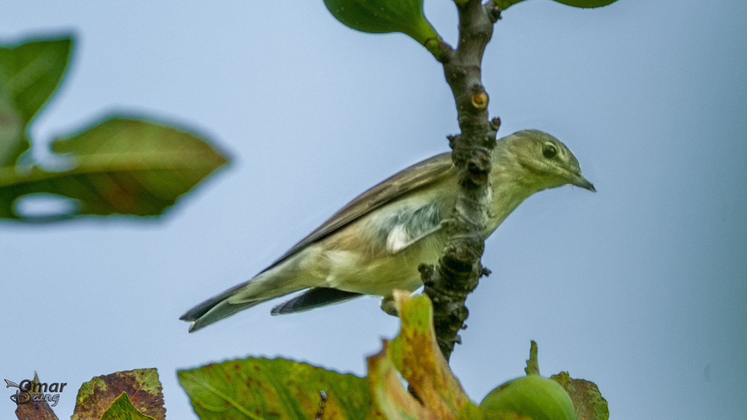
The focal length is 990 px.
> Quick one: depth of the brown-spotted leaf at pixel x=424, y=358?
In camera coordinates, the brown-spotted leaf at pixel x=424, y=358 has a depth of 31 cm.
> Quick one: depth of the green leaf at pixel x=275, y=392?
In camera coordinates, the green leaf at pixel x=275, y=392 has a depth of 32 cm.
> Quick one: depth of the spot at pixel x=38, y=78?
In camera coordinates, the spot at pixel x=38, y=78 has a depth of 27 cm.
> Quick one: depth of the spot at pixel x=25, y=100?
In camera coordinates, the spot at pixel x=25, y=100 has a depth of 27 cm.
